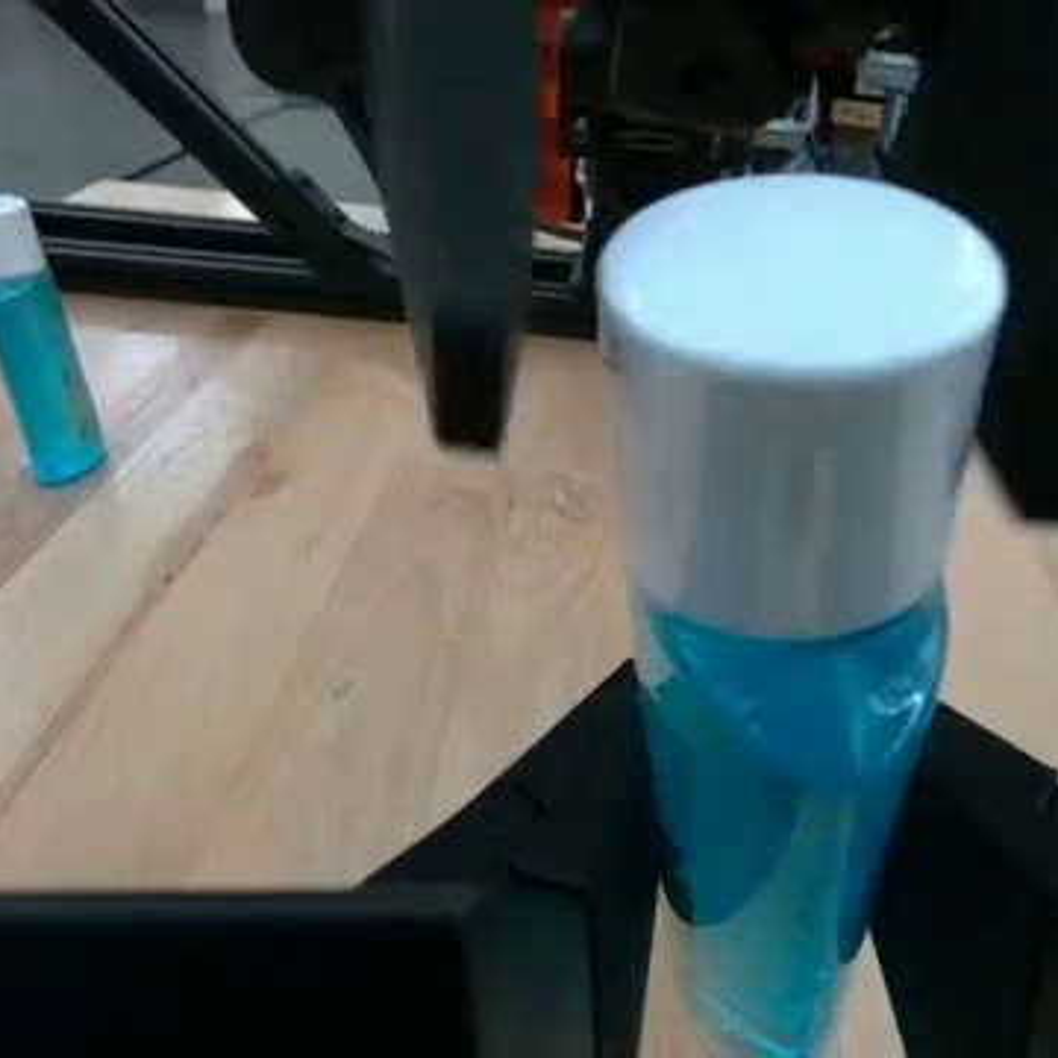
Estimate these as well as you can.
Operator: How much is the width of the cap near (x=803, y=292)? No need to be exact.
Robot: Somewhere near 2 centimetres.
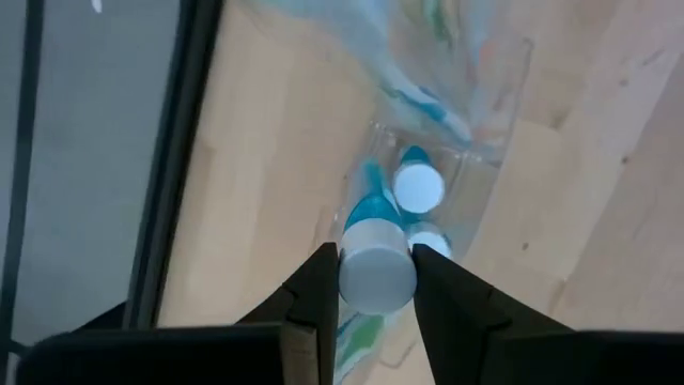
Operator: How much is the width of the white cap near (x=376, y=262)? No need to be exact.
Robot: Somewhere near 2 centimetres.
